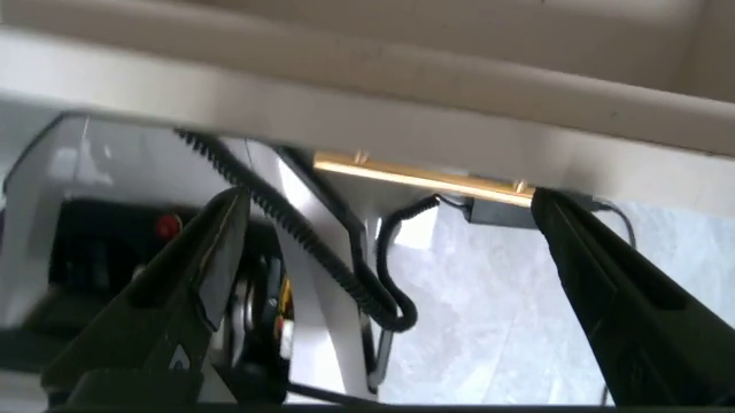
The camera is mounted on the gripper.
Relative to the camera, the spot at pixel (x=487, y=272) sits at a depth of 750 mm.
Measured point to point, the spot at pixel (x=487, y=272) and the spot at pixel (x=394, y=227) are 210 mm apart.
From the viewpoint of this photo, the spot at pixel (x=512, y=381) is 843 mm away.
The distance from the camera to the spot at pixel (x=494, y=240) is 726 mm.
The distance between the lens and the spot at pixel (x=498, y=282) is 755 mm.
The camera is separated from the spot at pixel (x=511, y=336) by 795 mm.
